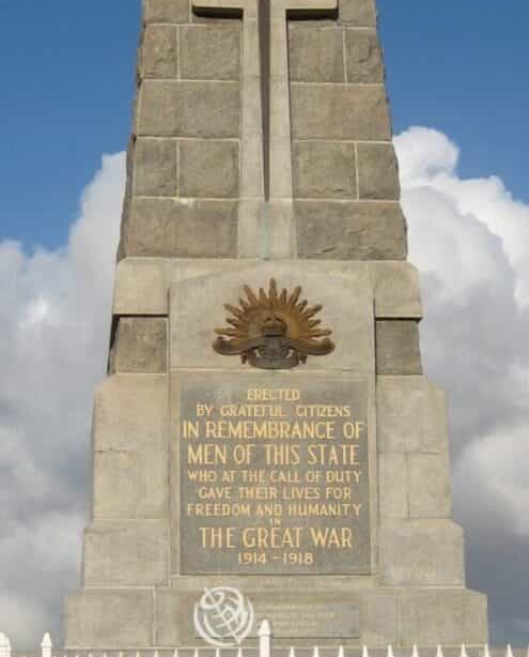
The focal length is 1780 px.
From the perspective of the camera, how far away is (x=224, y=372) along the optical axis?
1860 cm

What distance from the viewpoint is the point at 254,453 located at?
60.5 feet

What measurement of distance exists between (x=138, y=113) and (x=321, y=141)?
6.69 ft

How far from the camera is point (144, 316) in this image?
1889 cm

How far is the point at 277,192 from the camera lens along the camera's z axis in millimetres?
19310

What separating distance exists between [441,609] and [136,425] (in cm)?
363

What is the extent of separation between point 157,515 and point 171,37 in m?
5.30

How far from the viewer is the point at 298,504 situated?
1831 cm

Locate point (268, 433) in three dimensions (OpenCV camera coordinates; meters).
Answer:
(0.04, 1.08, 18.51)

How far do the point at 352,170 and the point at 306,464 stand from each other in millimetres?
3340

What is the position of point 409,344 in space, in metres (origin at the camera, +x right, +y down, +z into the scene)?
(1.56, 0.16, 19.21)

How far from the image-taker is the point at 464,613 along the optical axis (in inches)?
717

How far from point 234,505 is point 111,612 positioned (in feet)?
5.37

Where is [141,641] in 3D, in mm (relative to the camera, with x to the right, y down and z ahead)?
(-1216, 3079, 17770)

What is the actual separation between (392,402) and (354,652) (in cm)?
271

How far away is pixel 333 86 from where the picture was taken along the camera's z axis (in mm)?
19711

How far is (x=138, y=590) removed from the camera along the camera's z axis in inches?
707

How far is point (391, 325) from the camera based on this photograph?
1924cm
